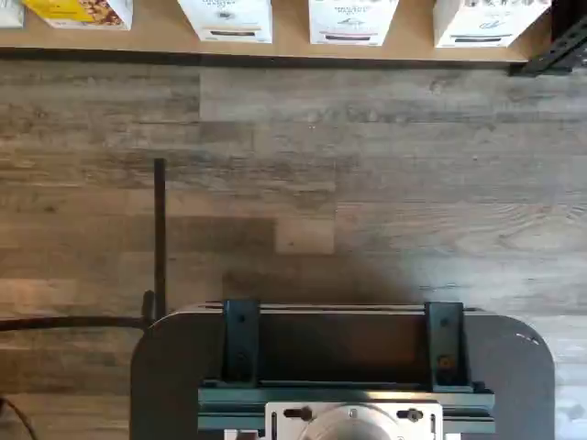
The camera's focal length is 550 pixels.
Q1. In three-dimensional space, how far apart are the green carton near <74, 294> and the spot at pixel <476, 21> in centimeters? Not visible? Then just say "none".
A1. none

